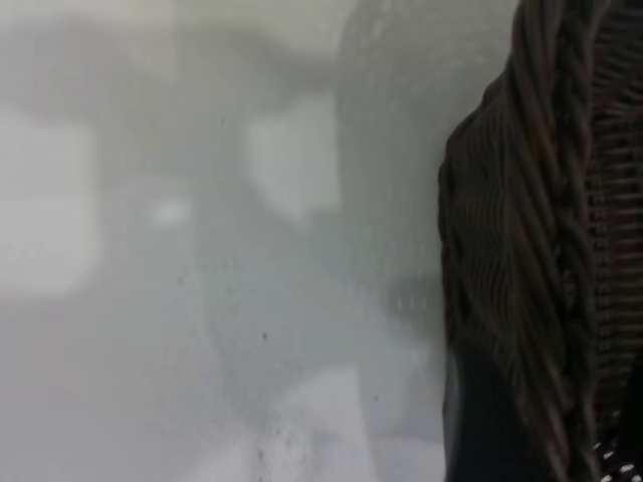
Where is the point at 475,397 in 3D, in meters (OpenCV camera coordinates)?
(0.024, 0.024, 0.101)

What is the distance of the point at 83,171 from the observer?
194 mm

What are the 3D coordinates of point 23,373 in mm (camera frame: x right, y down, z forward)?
(-96, 39, 195)

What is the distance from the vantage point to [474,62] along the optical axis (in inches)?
9.18

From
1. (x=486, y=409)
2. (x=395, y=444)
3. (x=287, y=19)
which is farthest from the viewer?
(x=395, y=444)

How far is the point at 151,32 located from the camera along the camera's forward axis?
195mm

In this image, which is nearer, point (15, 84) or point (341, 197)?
point (15, 84)

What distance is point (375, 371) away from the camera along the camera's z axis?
235mm

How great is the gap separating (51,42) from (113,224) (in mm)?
57

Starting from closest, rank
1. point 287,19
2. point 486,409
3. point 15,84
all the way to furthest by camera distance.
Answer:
point 486,409 < point 15,84 < point 287,19

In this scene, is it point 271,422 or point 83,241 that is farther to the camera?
point 271,422

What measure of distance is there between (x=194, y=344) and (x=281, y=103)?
0.088 meters

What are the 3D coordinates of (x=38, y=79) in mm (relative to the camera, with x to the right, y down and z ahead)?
(-87, -51, 187)

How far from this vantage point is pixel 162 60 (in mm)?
197

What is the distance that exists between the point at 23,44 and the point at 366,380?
0.161m

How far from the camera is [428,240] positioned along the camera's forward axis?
0.775ft

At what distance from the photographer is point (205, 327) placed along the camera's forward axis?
21.2cm

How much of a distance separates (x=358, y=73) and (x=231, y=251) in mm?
77

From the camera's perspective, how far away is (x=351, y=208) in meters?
0.224

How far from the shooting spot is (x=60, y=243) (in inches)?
7.65

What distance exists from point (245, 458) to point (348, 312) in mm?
64

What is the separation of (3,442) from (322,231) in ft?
0.405
